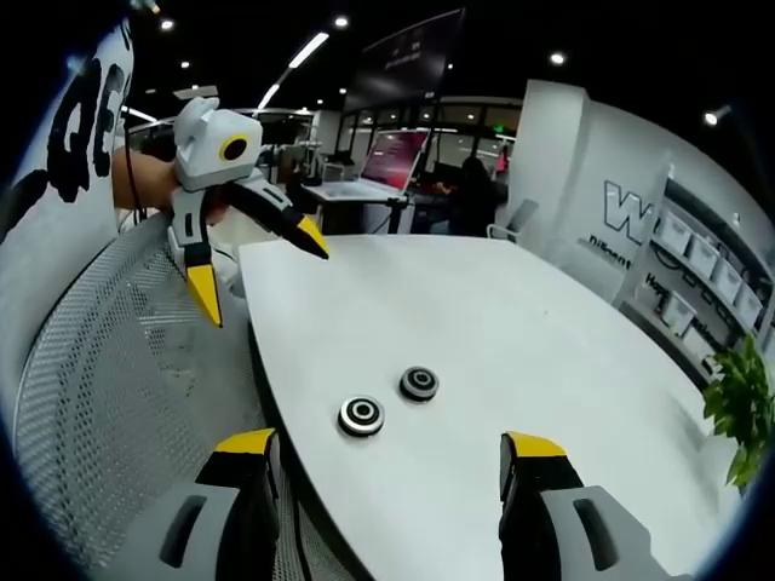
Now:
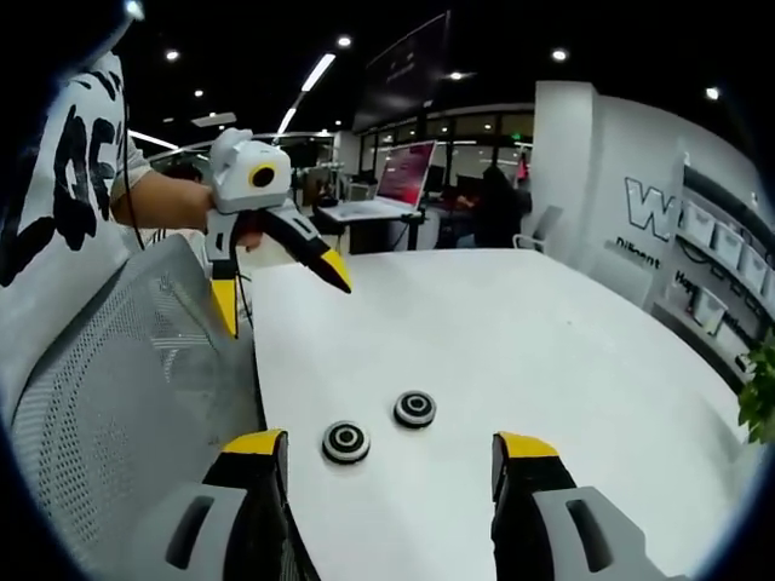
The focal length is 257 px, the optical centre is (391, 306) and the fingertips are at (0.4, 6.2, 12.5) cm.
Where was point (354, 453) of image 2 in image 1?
[371, 426]
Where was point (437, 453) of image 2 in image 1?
[443, 424]
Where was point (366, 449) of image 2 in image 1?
[381, 422]
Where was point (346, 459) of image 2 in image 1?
[364, 432]
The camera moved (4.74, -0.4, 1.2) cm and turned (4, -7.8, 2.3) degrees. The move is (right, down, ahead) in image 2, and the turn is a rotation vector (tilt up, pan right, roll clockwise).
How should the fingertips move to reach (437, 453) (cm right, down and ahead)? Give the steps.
Same point in image 1: (443, 424)
Lens distortion: large, but it mostly cancels out here
Corrected for the turn = (443, 424) rotated by (-4, 7.8, -2.3) degrees = (489, 449)
Disparity in x = 489 - 437 = 52 px
Pixels from centre = 489 - 391 = 98 px
Depth = (focal length · move right - pixels from centre · move ahead) / disparity = (257 · 4.74 - 98 · 1.2) / 52 = (1218.18 - 117.6) / 52 = 1100.58 / 52 = 21.2 cm
Right of the camera ≈ 4.4 cm
Down from the camera ≈ 13.9 cm
Offset = (right, down, depth) - fingertips = (4.4, 13.9, 21.2) - (0.4, 6.2, 12.5) = (4.0, 7.7, 8.7) cm
Is that point where the fingertips would close? no
